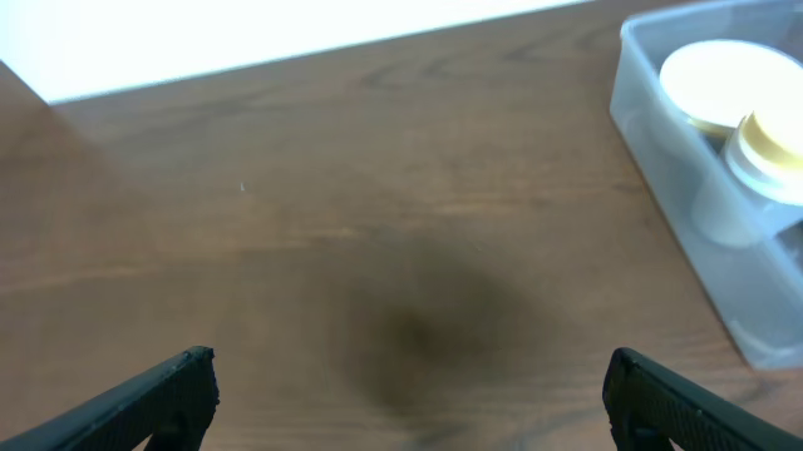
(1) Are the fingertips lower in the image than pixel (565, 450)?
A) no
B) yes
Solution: A) no
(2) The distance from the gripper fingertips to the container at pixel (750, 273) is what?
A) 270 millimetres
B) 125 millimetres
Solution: A) 270 millimetres
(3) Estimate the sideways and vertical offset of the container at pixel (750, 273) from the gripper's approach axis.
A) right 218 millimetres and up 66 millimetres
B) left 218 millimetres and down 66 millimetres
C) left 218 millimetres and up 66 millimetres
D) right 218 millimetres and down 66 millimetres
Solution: D) right 218 millimetres and down 66 millimetres
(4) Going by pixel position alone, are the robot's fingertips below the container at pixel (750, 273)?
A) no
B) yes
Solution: B) yes
